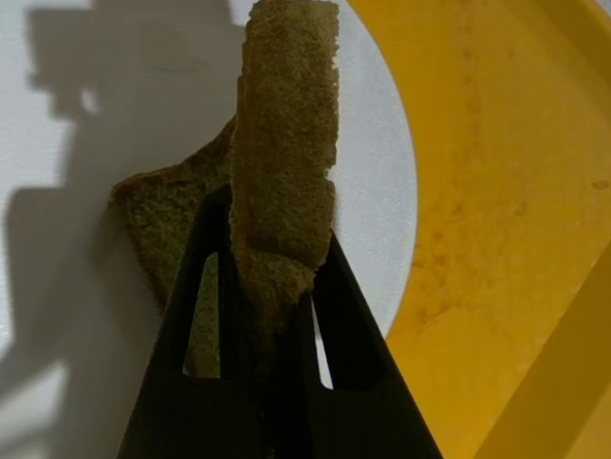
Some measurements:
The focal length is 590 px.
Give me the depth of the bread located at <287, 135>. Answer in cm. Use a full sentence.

The estimated depth of the bread located at <287, 135> from the camera is 8.8 cm.

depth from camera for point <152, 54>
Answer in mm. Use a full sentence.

The distance between the lens and point <152, 54> is 192 mm.

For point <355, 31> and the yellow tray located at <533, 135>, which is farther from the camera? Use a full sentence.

Looking at point <355, 31> and the yellow tray located at <533, 135>, the one further back is the yellow tray located at <533, 135>.

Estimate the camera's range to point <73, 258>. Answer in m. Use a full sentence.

Point <73, 258> has a depth from the camera of 0.189 m.

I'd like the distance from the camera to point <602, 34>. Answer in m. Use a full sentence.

The distance from the camera to point <602, 34> is 0.273 m.

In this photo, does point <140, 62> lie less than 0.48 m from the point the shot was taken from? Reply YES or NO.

YES

